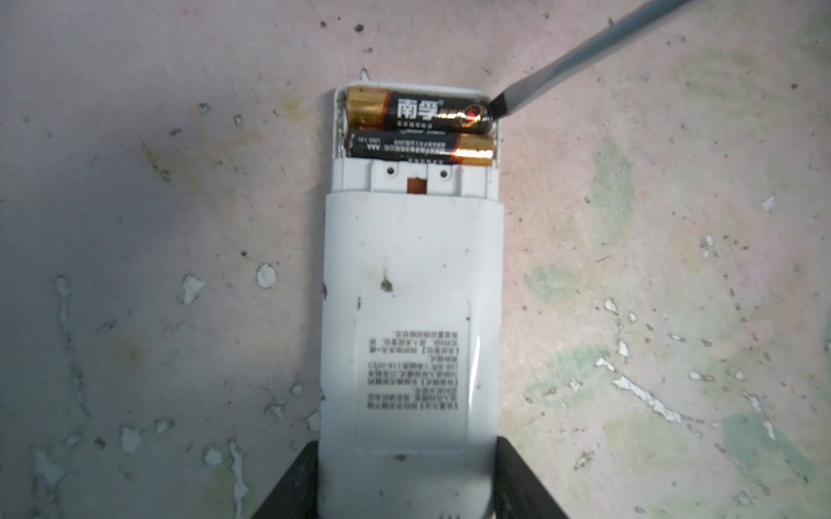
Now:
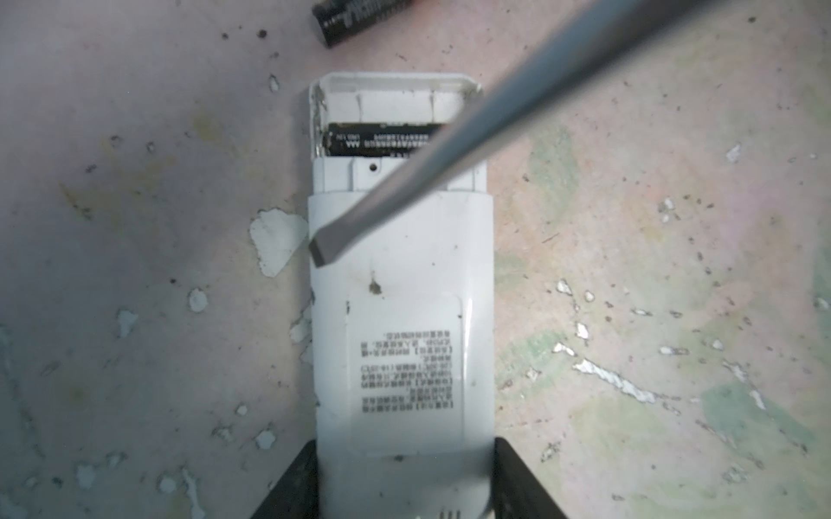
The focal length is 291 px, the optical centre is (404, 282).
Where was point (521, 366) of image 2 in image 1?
[565, 376]
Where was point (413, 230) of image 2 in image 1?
moved
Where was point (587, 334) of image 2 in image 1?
[627, 352]
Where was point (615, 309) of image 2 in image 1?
[654, 332]
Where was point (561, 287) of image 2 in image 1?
[608, 305]
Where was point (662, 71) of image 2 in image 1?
[715, 120]
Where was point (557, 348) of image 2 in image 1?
[599, 362]
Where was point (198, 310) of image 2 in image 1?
[266, 286]
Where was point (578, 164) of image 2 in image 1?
[634, 193]
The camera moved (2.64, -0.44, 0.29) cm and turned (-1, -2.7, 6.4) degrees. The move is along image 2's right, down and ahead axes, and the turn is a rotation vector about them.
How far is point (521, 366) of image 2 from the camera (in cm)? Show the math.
In image 1: (565, 376)
Lens distortion: small
Without the rotation = (565, 376) rotated by (1, 2.7, -6.4) degrees = (592, 353)
Disparity in x = 592 − 521 = 71 px
Pixels from centre = 592 − 404 = 188 px
Depth = (focal length × move right − pixels from centre × move ahead) ÷ disparity = (291 × 2.64 − 188 × 0.29) ÷ 71 = (768.24 − 54.52) ÷ 71 = 713.72 ÷ 71 = 10.1 cm
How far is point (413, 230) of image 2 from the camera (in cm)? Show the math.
In image 1: it moved, so can't triangulate
Depth ≈ 8.1 cm
